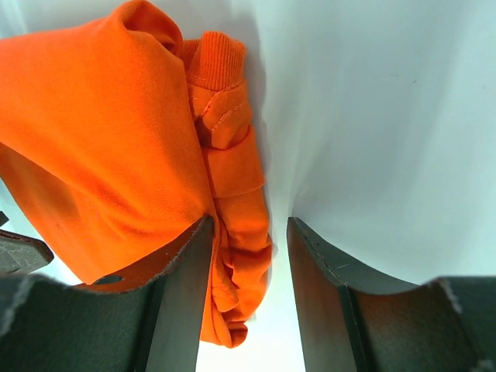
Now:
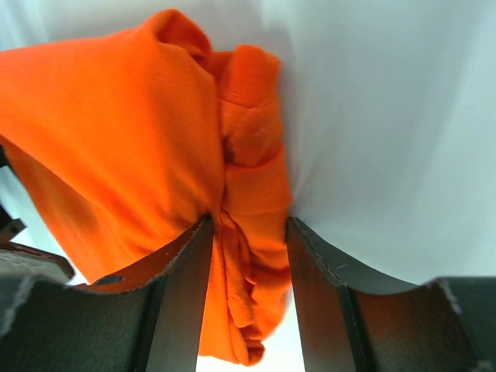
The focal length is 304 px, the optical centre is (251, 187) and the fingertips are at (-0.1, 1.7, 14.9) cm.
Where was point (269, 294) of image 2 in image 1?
[248, 276]
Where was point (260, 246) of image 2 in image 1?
[236, 228]
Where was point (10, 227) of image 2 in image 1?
out of view
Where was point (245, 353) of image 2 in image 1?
[227, 335]
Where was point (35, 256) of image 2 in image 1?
[12, 239]
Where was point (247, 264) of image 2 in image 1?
[226, 249]
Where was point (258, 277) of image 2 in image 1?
[236, 260]
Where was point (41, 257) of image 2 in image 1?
[18, 241]
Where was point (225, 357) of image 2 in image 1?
[207, 339]
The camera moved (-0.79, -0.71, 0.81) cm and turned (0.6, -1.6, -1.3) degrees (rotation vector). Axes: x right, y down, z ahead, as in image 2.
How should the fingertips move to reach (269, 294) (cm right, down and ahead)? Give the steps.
In image 1: (248, 276)
Lens distortion: small
Without the rotation = (248, 276) rotated by (-0.6, 1.6, 1.3) degrees = (254, 279)
Shift in x = 254 - 269 = -15 px
Pixels from centre = 254 - 251 = 3 px
Depth = (focal length * move right - pixels from centre * move ahead) / shift = (304 * (-0.79) - 3 * 0.81) / (-15) = (-240.16 - 2.43) / (-15) = -242.59 / (-15) = 16.2 cm
Right of the camera = (x - centre x) * depth / focal length = (269 - 251) * 16.2 / 304 = 1.0 cm
Down from the camera = (y - centre y) * depth / focal length = (294 - 187) * 16.2 / 304 = 5.7 cm
From the fingertips = (right, down, depth) - fingertips = (1.0, 5.7, 16.2) - (-0.1, 1.7, 14.9) = (1.1, 4.0, 1.3) cm
Would closing now pinch that exact spot? no
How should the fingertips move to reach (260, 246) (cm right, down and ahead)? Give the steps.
In image 1: (236, 228)
Lens distortion: small
Without the rotation = (236, 228) rotated by (-0.6, 1.6, 1.3) degrees = (244, 231)
Shift in x = 244 - 260 = -16 px
Pixels from centre = 244 - 251 = -7 px
Depth = (focal length * move right - pixels from centre * move ahead) / shift = (304 * (-0.79) - (-7) * 0.81) / (-16) = (-240.16 - (-5.67)) / (-16) = -234.49 / (-16) = 14.7 cm
Right of the camera = (x - centre x) * depth / focal length = (260 - 251) * 14.7 / 304 = 0.4 cm
Down from the camera = (y - centre y) * depth / focal length = (246 - 187) * 14.7 / 304 = 2.9 cm
From the fingertips = (right, down, depth) - fingertips = (0.4, 2.9, 14.7) - (-0.1, 1.7, 14.9) = (0.5, 1.2, -0.2) cm
Would closing now pinch that exact spot? yes
